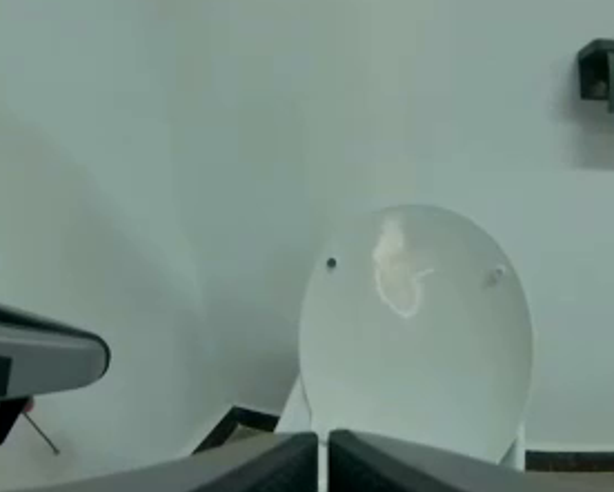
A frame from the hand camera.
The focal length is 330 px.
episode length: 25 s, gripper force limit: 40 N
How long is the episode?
The episode is 25 s long.

What's the distance between the raised lid near column 414, row 335 and the point at column 167, row 18? Reply in plain English.
It's about 1023 mm.

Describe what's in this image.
A wrist or gripper camera view of a raised white oval lid, likely a toilet's, against pale walls, with gripper fingers at the bottom edge, a grey and black object at left and a dark fixture at upper right.

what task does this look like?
Probably handling a toilet lid

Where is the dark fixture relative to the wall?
The dark fixture is on the wall, up at the right edge of the view.

